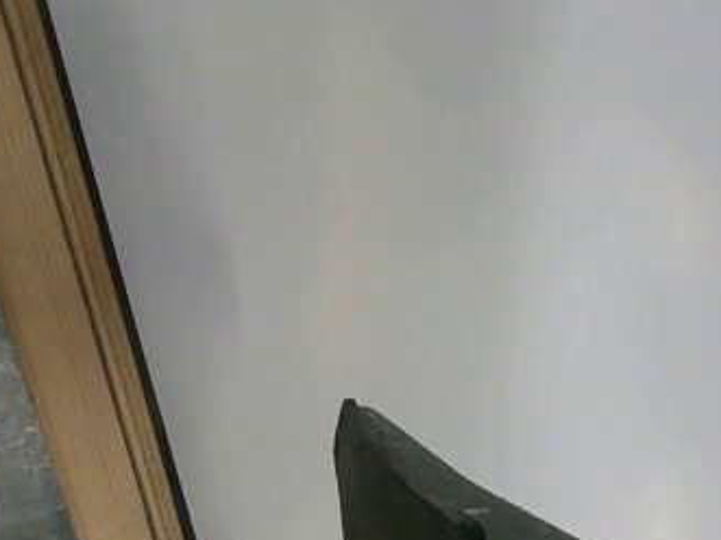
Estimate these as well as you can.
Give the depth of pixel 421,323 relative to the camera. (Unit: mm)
218 mm
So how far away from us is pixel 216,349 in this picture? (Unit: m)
0.212 m
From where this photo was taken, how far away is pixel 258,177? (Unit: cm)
20.1 cm
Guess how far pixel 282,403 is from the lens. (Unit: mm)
220 mm
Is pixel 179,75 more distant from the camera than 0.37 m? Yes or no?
No
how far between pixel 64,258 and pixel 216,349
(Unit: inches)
2.3 in
